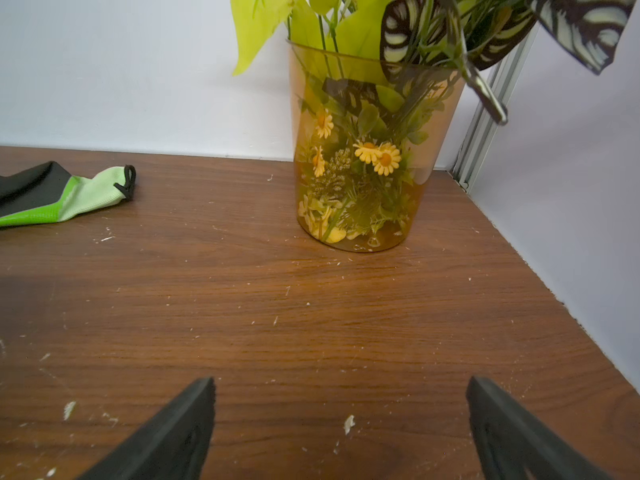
Input: Under 55 cm from the camera, point (309, 232)?
A. No B. Yes
Output: B
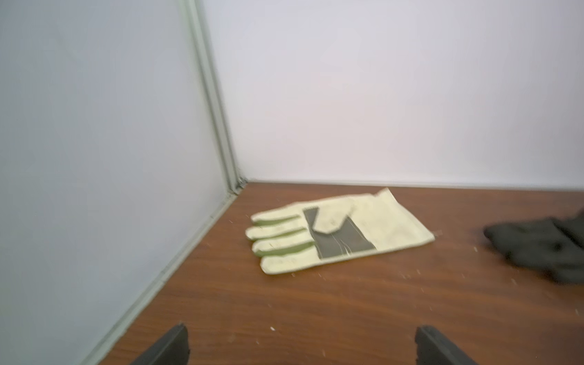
Input: Under 50 cm from the camera, point (295, 292)?
A. No B. Yes
Output: B
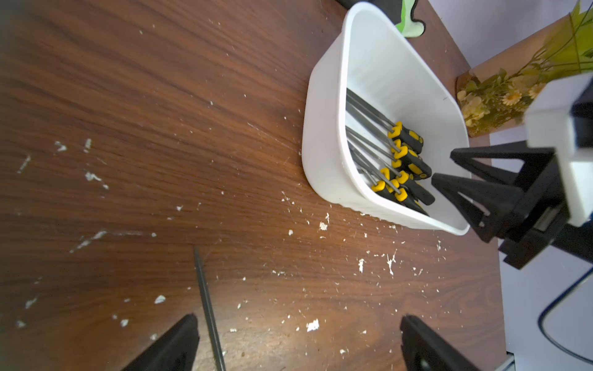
Input: Under 6.6 cm from the camera, point (92, 29)?
A. Yes B. No
Output: B
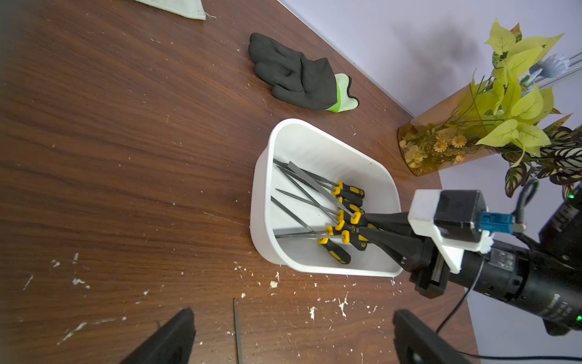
Input: Under 40 cm from the camera, point (467, 75)?
A. Yes B. No
Output: B
